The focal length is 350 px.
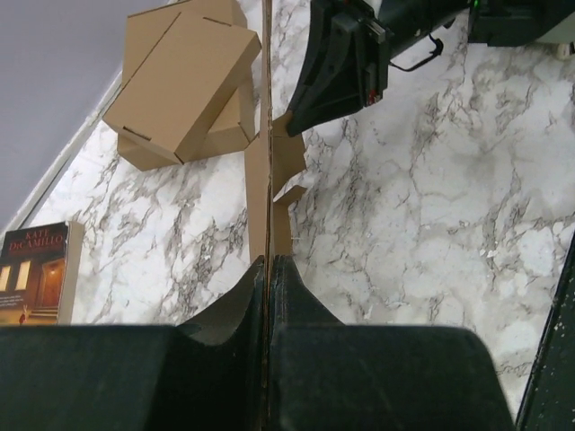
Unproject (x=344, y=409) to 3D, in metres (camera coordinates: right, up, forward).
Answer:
(0.004, -0.016, 0.029)

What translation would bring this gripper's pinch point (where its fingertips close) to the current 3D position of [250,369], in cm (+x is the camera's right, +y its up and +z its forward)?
(0.0, -0.8, -8.6)

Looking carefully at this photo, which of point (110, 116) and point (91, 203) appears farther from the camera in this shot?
point (91, 203)

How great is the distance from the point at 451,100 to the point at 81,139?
591mm

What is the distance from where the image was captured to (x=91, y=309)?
19.17 inches

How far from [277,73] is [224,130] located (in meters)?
0.16

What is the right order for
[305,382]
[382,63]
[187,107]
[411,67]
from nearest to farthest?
[305,382], [382,63], [187,107], [411,67]

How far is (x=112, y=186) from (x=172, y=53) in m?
0.22

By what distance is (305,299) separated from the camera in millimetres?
95

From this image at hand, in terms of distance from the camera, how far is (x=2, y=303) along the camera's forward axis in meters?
0.50

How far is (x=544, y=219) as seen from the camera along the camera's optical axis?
41.5 cm

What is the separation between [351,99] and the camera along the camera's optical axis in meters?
0.35

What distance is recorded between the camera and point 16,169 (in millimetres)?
546

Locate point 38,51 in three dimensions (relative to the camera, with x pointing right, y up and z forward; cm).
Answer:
(-37.1, 24.7, 51.1)

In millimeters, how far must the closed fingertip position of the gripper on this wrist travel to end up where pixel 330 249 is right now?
309

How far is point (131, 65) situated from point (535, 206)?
58.6 centimetres

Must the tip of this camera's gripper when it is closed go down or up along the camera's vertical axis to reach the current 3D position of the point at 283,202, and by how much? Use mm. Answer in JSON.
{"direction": "up", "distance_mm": 40}

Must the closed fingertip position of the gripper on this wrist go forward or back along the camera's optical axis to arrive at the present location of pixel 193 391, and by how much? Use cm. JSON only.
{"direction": "back", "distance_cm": 10.9}

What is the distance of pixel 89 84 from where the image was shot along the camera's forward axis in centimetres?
59.9

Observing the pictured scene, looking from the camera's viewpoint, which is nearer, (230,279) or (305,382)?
(305,382)

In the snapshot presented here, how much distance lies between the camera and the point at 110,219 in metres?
0.53

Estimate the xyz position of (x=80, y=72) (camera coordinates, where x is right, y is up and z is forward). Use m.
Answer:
(-0.349, 0.245, 0.577)

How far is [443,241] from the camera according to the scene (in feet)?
1.41

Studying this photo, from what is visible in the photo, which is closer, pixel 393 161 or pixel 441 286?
pixel 441 286

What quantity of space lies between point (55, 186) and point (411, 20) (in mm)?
572

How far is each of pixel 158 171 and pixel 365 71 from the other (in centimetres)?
35.7

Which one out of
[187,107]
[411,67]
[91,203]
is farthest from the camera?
[91,203]
